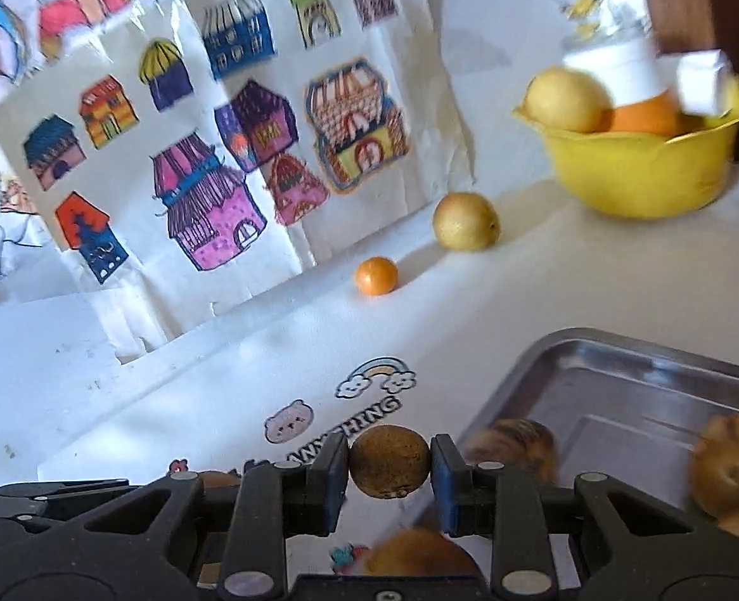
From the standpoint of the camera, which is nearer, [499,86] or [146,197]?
[146,197]

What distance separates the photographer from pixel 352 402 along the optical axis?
12.61 inches

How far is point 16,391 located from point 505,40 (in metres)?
0.582

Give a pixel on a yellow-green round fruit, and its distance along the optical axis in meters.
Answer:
(466, 221), 0.379 meters

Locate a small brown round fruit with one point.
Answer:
(390, 462)

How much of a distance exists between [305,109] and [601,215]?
0.880ft

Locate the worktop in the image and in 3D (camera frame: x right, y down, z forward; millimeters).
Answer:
(606, 290), at (170, -10, 312)

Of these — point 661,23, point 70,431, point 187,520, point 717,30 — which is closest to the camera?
point 187,520

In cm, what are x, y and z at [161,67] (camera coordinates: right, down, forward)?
(-15.6, -17.7, 30.1)

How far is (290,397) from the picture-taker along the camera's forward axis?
34.6 cm

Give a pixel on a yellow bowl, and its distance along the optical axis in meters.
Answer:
(637, 175), 0.307 meters

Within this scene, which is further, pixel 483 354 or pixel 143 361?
pixel 143 361

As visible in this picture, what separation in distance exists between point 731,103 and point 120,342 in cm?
56.0

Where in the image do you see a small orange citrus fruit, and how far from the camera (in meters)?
(378,275), 0.393 meters

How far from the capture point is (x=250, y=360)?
0.399 meters

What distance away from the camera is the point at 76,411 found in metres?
0.399

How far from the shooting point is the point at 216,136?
1.127 ft

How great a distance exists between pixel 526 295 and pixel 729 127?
0.214 metres

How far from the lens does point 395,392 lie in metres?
0.314

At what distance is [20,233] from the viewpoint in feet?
1.033

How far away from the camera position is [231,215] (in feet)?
1.237

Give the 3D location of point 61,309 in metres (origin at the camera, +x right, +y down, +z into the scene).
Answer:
(-0.273, 0.003, 0.356)
